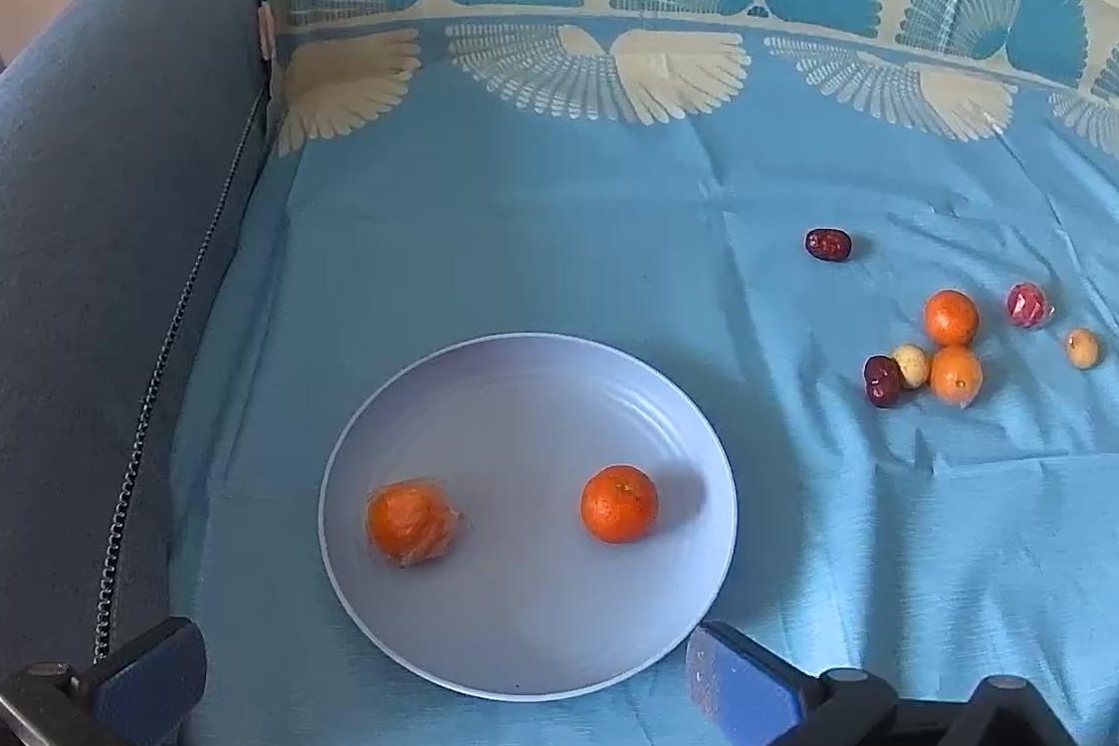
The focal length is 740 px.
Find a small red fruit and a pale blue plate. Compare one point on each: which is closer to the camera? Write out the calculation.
Small red fruit: at (1028, 305), depth ≈ 37.3 cm
Pale blue plate: at (531, 607), depth ≈ 33.1 cm
Compare the depths: 33.1 < 37.3
Closer: pale blue plate
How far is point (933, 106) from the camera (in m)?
0.519
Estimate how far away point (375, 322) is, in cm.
43.6
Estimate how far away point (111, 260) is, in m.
0.355
